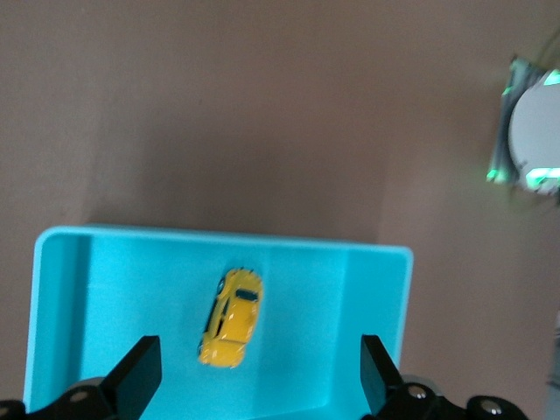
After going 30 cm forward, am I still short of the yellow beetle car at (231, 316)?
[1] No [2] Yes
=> 1
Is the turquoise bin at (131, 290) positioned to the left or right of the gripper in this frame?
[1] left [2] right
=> 1
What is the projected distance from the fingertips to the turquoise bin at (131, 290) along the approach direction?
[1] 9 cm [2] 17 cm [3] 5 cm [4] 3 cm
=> 2
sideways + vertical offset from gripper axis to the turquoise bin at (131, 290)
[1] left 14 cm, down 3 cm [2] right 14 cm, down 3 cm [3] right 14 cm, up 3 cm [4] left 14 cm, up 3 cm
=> 1
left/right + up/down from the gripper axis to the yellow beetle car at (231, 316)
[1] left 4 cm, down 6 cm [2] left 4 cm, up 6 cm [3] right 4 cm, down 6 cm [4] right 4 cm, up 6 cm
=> 1
